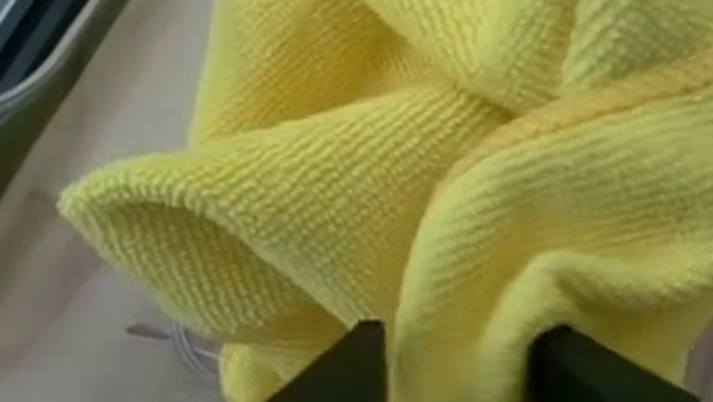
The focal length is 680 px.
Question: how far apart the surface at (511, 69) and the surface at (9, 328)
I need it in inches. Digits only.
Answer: 7.5

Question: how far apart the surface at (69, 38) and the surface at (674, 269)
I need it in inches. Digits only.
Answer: 8.5

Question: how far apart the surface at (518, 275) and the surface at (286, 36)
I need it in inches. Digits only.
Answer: 2.7

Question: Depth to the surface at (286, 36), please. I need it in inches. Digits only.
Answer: 5.3

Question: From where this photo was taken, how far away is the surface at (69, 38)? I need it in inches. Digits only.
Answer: 9.5

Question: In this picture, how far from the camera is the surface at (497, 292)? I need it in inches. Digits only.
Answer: 3.9

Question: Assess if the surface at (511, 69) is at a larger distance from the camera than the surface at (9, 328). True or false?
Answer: False

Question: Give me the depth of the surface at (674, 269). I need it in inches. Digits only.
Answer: 3.7

